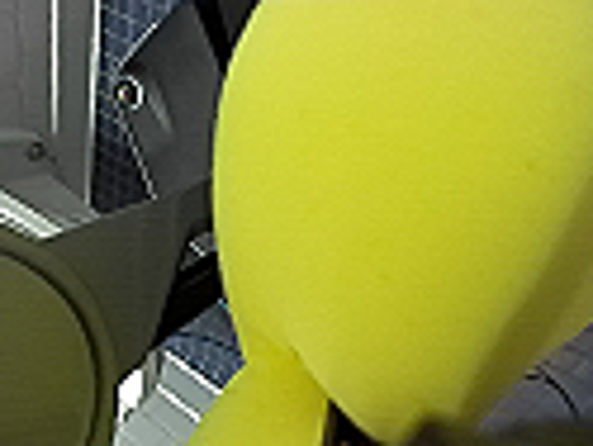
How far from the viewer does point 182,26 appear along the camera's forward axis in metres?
0.58

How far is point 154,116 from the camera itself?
0.65 meters

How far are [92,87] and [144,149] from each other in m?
0.48

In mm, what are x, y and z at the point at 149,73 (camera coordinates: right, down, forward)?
(-224, -228, 636)

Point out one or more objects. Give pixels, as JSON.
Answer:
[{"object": "sponge", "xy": [438, 215]}]

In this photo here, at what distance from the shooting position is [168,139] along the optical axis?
0.65 metres

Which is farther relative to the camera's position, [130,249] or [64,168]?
[64,168]

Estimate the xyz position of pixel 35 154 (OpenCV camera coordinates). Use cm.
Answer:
(-62.7, -16.5, 100.1)

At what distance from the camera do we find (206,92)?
1.916ft

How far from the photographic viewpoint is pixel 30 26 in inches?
35.92

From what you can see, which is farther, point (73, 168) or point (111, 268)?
point (73, 168)

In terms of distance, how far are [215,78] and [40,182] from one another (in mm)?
683

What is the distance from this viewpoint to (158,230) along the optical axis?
9.97 inches

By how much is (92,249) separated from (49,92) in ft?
3.22

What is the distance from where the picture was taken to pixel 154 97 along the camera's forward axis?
0.64 m

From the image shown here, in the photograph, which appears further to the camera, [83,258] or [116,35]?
[116,35]

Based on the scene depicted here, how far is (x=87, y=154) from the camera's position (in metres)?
1.12

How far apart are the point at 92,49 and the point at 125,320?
98.0cm
